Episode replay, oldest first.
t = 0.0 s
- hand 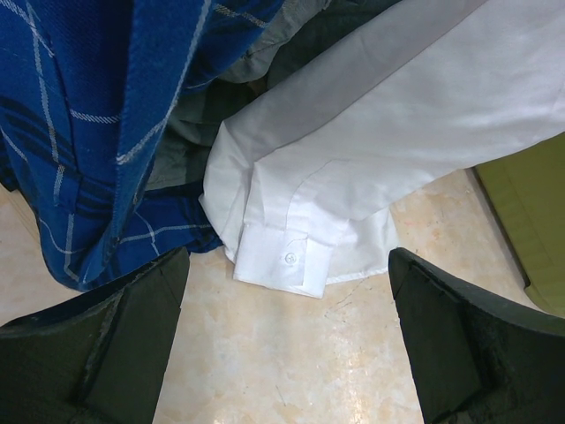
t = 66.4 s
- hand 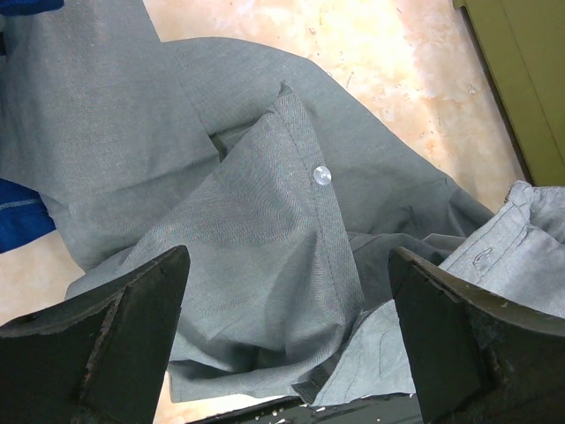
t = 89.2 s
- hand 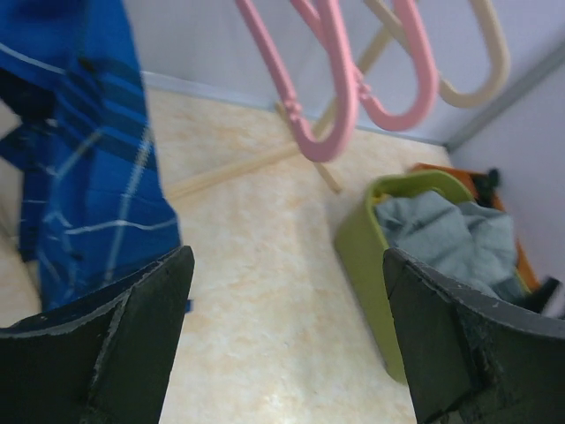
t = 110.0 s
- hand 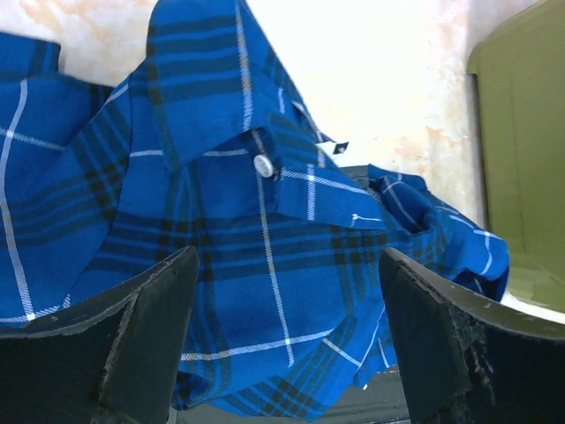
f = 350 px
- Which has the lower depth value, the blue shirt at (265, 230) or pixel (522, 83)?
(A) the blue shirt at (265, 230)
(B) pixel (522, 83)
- A
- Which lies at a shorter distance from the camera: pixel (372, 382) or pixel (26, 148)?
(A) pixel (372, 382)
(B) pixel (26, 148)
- B
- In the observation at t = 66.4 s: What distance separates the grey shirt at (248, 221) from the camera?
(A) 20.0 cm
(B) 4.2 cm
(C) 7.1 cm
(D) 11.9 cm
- A
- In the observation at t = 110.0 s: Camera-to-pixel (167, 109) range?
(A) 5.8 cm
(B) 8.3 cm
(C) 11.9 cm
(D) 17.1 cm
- D
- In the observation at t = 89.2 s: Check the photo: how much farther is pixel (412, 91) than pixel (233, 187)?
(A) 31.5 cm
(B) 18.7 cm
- B
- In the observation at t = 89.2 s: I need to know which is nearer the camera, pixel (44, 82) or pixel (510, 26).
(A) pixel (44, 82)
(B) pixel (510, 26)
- A
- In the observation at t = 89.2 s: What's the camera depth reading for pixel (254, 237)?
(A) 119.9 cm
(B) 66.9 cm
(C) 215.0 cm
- B
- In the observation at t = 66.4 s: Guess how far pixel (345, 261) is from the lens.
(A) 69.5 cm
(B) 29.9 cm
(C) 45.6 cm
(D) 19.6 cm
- D
